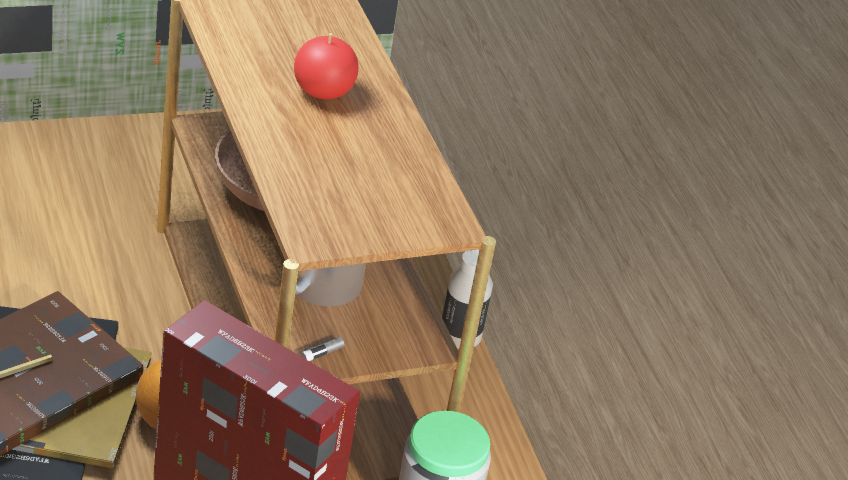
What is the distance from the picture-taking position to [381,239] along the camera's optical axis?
1.714 meters

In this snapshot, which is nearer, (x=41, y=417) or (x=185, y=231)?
(x=41, y=417)

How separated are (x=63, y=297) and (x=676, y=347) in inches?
54.83

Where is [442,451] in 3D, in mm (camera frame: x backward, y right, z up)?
(-1790, 17, -200)

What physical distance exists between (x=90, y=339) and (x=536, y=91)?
71.89 inches

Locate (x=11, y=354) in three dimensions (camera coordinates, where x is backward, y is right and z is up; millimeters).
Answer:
(-1929, -420, -117)

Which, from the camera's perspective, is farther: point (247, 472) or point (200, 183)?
point (200, 183)

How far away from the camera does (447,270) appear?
218.4cm

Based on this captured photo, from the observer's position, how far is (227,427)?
5.425 feet

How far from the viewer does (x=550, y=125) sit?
140.73 inches

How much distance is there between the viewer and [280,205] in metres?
1.732

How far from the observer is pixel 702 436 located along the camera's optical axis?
2985mm

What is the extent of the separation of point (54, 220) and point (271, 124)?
439 millimetres

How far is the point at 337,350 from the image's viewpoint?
1818 mm

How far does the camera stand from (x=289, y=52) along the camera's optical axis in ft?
6.305

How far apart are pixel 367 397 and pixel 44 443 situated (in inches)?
13.41

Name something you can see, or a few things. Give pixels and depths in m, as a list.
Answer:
- battery [323,349]: 1.803 m

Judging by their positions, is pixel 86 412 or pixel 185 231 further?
pixel 185 231
